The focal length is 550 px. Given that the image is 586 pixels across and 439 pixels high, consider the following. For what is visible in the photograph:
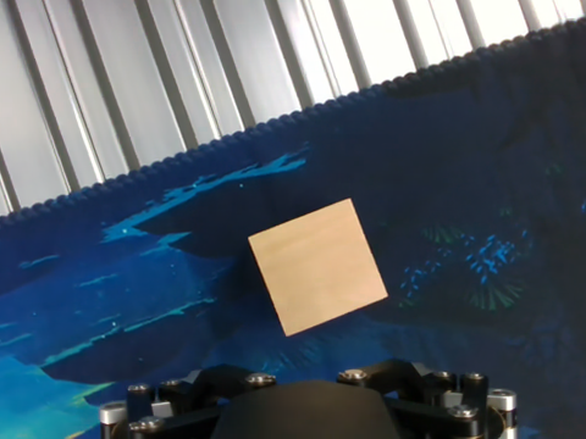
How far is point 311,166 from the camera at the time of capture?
14.33 inches

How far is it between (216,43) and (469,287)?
232 mm

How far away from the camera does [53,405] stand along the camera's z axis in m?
0.36

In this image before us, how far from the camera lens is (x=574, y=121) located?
0.37 metres

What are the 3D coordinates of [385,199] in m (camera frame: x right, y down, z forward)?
(0.061, -0.013, 0.364)

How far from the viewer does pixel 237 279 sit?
361mm

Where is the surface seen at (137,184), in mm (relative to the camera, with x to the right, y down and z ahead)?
(-101, -23, 363)

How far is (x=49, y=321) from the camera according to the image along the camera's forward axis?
0.36m

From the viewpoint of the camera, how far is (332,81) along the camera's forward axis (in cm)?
36.6

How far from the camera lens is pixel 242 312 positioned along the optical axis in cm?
36.1

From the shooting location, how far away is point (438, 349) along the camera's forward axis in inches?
14.19

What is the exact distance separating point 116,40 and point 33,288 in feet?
0.56

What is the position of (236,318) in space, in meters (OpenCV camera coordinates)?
(-0.037, 0.065, 0.361)

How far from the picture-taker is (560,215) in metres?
0.36

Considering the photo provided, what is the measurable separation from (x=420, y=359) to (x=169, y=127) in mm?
225

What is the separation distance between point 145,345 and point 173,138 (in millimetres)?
136

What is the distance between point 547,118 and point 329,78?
149mm

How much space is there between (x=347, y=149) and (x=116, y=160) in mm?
151
